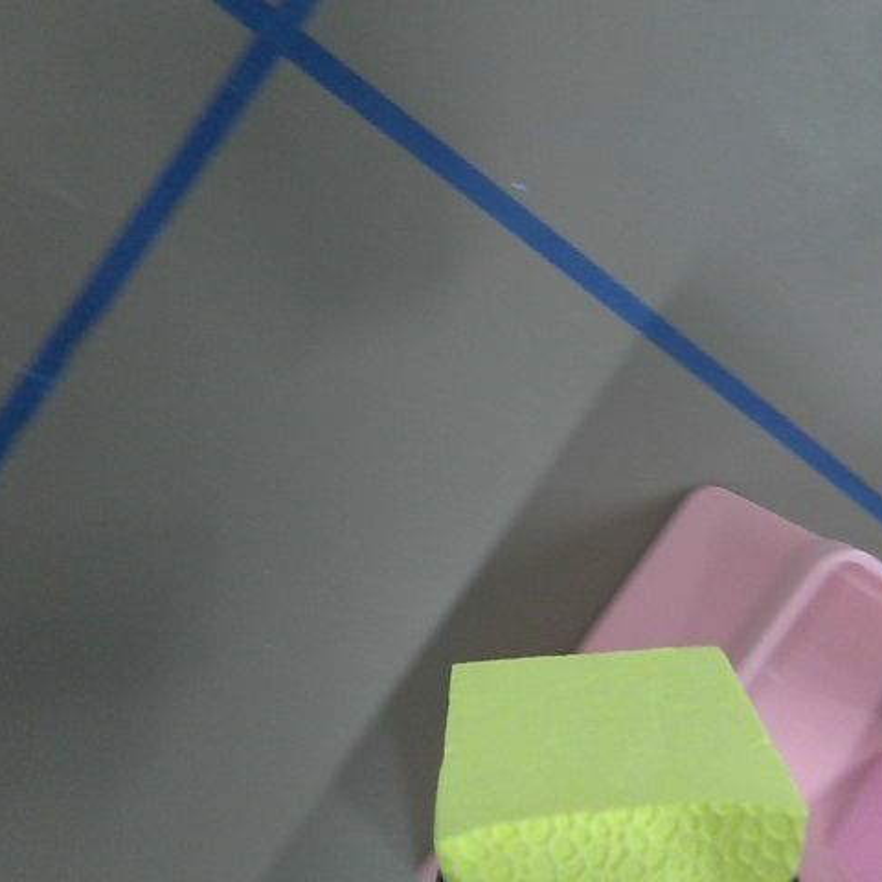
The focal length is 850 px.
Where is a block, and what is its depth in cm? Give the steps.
Pixel: (610, 767)
Endpoints: (443, 765), (783, 765)
Apparent size = 783 - 443 = 340 px
Physical size ≈ 5.4 cm
Depth = focal length × physical size / apparent size = 850 × 5.4 / 340 = 13.5 cm
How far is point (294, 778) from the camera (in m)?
0.35
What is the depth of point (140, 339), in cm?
28.8
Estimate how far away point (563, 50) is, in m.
0.30
